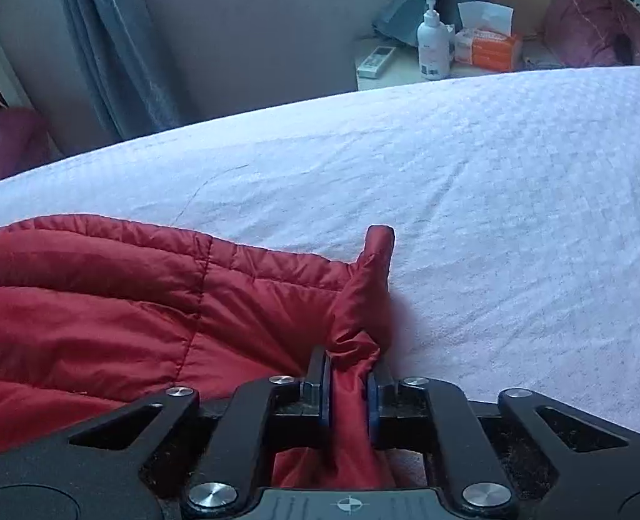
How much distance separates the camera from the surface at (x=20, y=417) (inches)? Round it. 5 in
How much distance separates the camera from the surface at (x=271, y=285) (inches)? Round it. 7 in
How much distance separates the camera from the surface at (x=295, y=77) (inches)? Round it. 45 in
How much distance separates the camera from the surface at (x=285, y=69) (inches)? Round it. 45 in
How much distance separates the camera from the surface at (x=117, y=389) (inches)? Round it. 5 in
